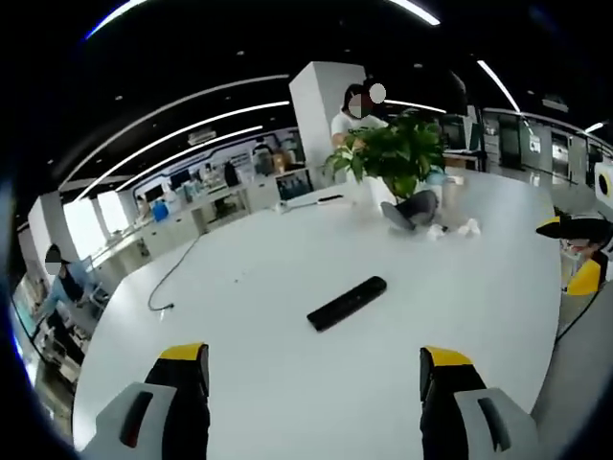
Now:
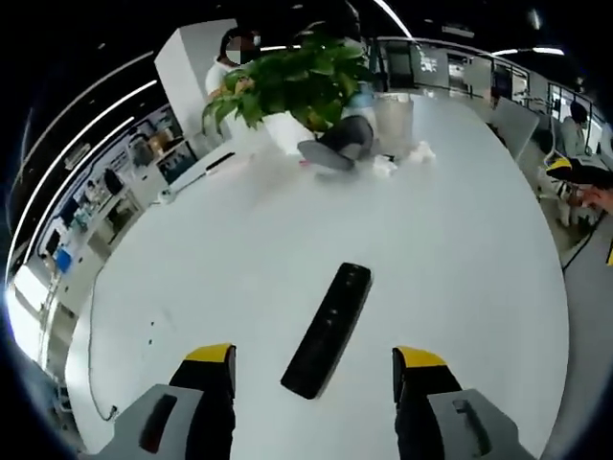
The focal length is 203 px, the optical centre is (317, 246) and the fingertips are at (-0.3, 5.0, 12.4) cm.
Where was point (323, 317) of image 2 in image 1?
[347, 297]
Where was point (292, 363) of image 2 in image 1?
[317, 310]
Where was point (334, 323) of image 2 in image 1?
[352, 301]
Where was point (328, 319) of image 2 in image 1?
[349, 299]
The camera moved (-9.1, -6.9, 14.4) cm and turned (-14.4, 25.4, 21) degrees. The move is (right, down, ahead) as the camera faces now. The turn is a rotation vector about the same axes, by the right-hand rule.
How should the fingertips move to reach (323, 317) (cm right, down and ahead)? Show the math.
Match in image 1: (347, 297)
Lens distortion: small
Corrected for the turn = (347, 297) rotated by (14.4, -25.4, -21) degrees = (264, 248)
Disparity in y = 248 − 317 = -69 px
Pixels from centre = 248 − 246 = 2 px
Depth = (focal length × move down − pixels from centre × move ahead) ÷ disparity = (203 × (-6.9) − 2 × 14.4) ÷ (-69) = (-1400.7 − 28.8) ÷ (-69) = -1429.5 ÷ (-69) = 20.7 cm
Right of the camera ≈ 0.6 cm
Down from the camera ≈ 7.6 cm
Offset = (right, down, depth) − fingertips = (0.6, 7.6, 20.7) − (-0.3, 5.0, 12.4) = (0.9, 2.6, 8.3) cm
Would closing now pinch that exact spot? no
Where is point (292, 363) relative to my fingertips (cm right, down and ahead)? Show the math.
Match in image 1: (317, 310)
Lens distortion: too large to triangulate
Estimated depth ≈ 17.3 cm
Right of the camera ≈ -2.4 cm
Down from the camera ≈ 11.4 cm
Offset = (right, down, depth) − fingertips = (-2.4, 11.4, 17.3) − (-0.3, 5.0, 12.4) = (-2.1, 6.4, 4.9) cm
Would closing now pinch that exact spot? no
